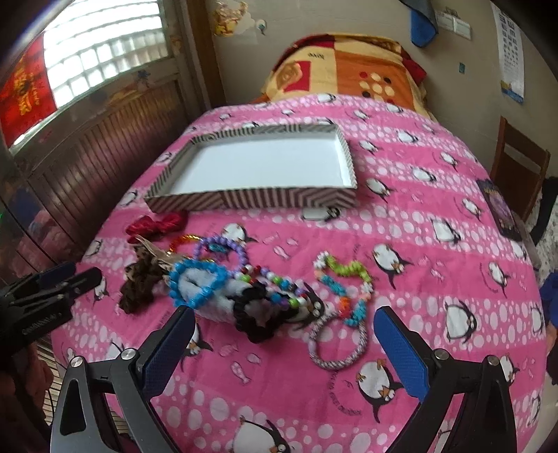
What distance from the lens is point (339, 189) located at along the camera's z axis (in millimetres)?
256

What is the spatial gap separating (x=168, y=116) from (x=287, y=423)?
862 millimetres

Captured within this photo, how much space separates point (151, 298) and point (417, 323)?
0.30 meters

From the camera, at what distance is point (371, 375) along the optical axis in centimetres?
15.8

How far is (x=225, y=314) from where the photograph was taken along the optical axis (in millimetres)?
178

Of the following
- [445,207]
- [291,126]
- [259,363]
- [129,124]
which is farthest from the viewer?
[129,124]

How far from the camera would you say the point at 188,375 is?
6.70 inches

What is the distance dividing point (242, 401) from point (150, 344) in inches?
5.14

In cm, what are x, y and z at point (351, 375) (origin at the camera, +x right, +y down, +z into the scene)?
(6.3, 11.5, 16.1)

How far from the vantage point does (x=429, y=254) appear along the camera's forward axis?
0.23m

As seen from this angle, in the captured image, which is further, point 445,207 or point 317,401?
point 445,207

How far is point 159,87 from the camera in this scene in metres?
0.48

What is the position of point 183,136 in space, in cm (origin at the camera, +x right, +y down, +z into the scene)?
(-27.3, -31.2, 50.0)

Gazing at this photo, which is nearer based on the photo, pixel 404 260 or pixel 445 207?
pixel 404 260

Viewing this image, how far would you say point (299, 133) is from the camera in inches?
16.15

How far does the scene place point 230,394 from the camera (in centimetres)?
15.9

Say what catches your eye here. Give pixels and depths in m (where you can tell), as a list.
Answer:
- colourful bead strand [342,279]
- pink-white ring bracelet [336,345]
- purple bead bracelet [223,249]
- black scrunchie [259,314]: 0.174 m
- blue bead bracelet [196,282]

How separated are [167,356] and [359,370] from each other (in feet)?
0.53
